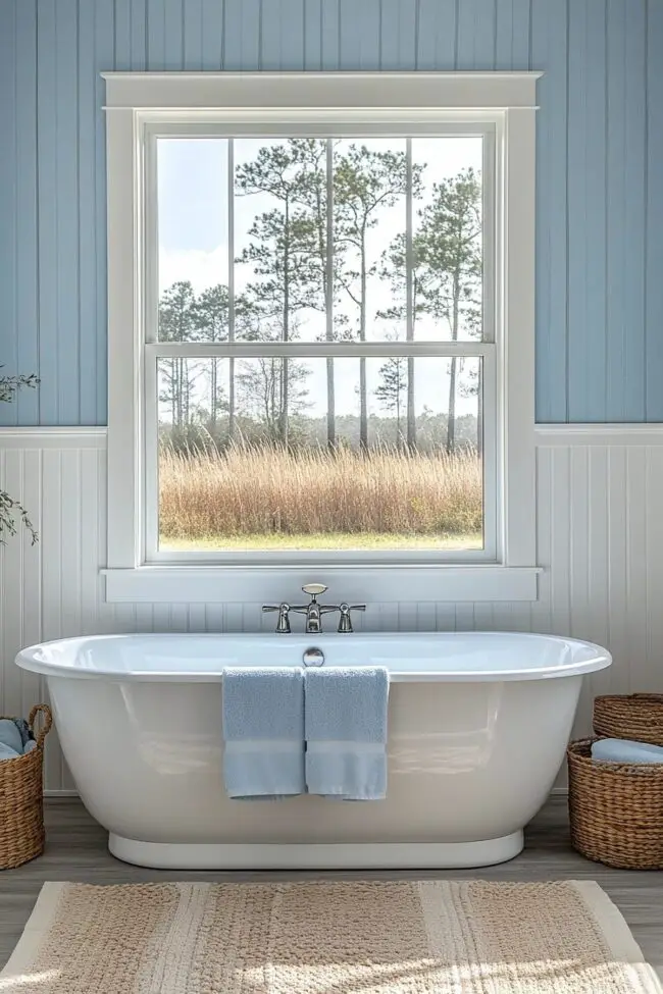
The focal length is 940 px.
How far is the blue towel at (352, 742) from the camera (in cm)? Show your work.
Edges: (346, 668), (346, 800)
Physical size ≈ 36.0 cm
Size in pixels = 800 - 668 = 132 px
Distance = focal length · physical size / size in pixels = 940 · 36.0 / 132 = 256.4 cm
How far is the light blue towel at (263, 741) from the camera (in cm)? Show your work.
Edges: (262, 669), (265, 797)
Physical size ≈ 35.2 cm
Size in pixels = √((265 - 262)² + (797 - 669)²) = 128 px
Distance = focal length · physical size / size in pixels = 940 · 35.2 / 128 = 258.5 cm
